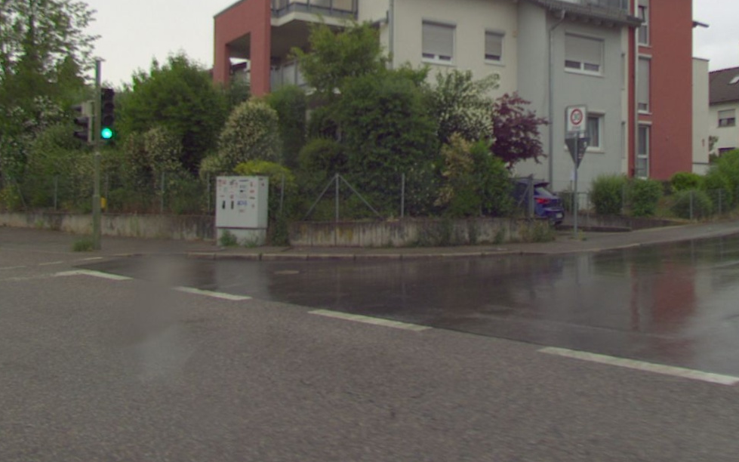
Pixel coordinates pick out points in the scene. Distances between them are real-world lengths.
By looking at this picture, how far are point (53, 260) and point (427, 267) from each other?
24.7 ft

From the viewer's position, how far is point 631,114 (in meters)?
30.6

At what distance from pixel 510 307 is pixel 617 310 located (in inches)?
482

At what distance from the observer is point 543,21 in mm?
26024

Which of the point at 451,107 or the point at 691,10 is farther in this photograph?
the point at 691,10

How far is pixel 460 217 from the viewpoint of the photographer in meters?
17.0

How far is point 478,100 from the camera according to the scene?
19086 millimetres

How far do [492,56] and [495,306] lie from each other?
1231 cm

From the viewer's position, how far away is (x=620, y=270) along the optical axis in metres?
24.2

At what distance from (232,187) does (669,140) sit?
22369 millimetres

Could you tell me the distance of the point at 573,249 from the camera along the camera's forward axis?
1671cm

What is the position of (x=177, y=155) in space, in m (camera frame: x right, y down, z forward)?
(-4.76, -1.83, 18.73)

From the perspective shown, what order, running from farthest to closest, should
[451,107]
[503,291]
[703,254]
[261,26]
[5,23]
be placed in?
[5,23]
[261,26]
[703,254]
[451,107]
[503,291]

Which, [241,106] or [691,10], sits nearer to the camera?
[241,106]

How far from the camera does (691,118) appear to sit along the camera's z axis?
1285 inches

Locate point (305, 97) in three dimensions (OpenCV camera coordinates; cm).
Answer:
(-166, -338, 1952)

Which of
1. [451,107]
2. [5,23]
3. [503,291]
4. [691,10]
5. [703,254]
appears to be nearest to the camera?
[503,291]

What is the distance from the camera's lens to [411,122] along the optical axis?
16.9 metres

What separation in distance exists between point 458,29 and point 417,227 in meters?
11.8

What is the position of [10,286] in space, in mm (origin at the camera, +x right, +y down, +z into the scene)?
(-5112, 758, 10958)

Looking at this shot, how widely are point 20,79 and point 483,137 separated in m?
17.9

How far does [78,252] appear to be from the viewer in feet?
51.4
